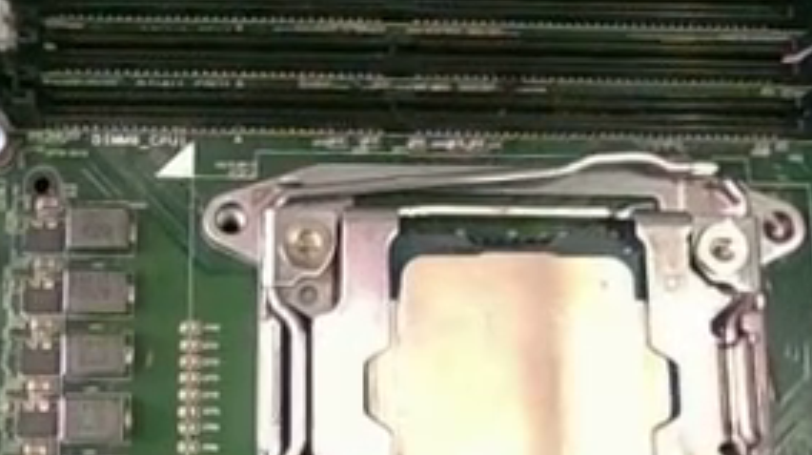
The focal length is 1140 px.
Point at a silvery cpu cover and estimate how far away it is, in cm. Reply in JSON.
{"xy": [313, 384], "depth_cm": 18.3}
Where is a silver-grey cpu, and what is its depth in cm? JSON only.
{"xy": [516, 384], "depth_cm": 18.0}
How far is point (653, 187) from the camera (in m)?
0.193
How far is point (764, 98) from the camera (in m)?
0.195
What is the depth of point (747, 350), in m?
0.185
